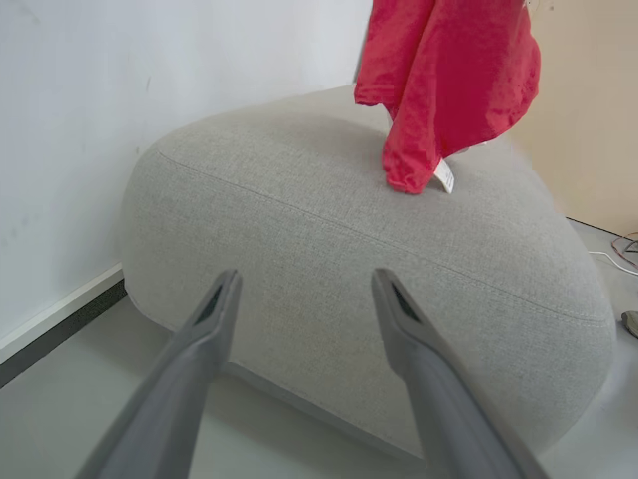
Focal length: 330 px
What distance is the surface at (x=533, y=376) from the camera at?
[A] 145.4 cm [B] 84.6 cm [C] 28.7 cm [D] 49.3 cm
C

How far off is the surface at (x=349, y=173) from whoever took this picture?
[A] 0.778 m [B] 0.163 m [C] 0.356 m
C

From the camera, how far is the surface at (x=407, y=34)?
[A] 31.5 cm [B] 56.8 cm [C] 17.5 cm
A

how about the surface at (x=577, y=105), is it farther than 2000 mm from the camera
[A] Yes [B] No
B

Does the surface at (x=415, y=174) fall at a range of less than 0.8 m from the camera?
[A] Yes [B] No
A

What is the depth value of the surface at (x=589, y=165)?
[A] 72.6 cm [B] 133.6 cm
B

